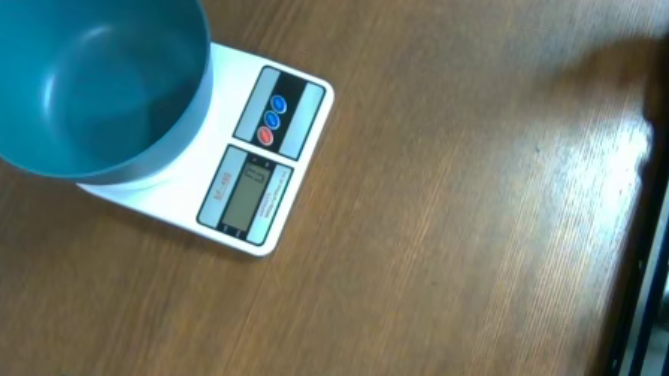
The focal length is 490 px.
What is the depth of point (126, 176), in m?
0.321
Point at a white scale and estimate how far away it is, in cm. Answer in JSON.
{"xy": [223, 193], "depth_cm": 37.5}
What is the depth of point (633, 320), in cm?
33.6
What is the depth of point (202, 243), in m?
0.388
